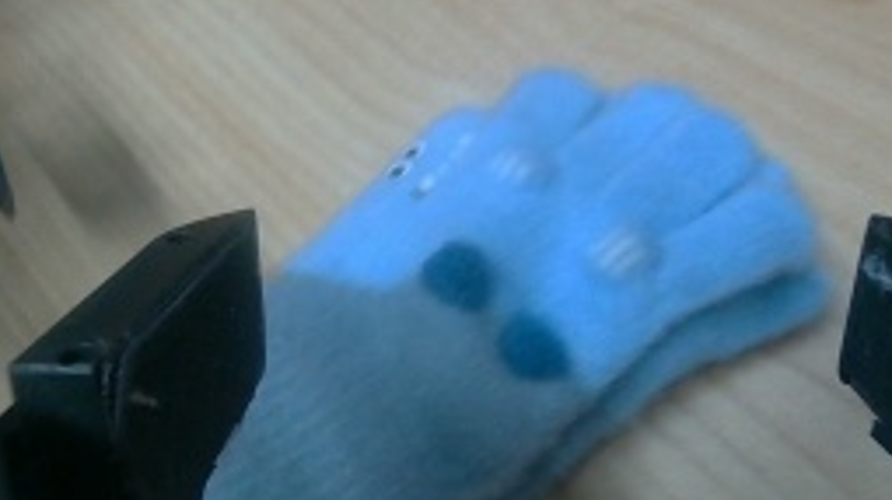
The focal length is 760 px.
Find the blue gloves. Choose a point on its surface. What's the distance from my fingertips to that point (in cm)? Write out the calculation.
Where the fingertips would meet: at (538, 267), depth ≈ 11.2 cm
Blue gloves: at (543, 330), depth ≈ 14.1 cm
Forward = object depth − fingertip depth = 14.1 − 11.2 = 2.9 cm
Right of the fingertips ≈ 0.3 cm
Down from the fingertips ≈ 1.3 cm
Total distance = √(forward² + right² + down²) = √(2.9² + 0.3² + 1.3²) = 3.2 cm
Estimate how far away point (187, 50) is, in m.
0.23
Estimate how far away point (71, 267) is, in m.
0.19
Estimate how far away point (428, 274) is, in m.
0.14
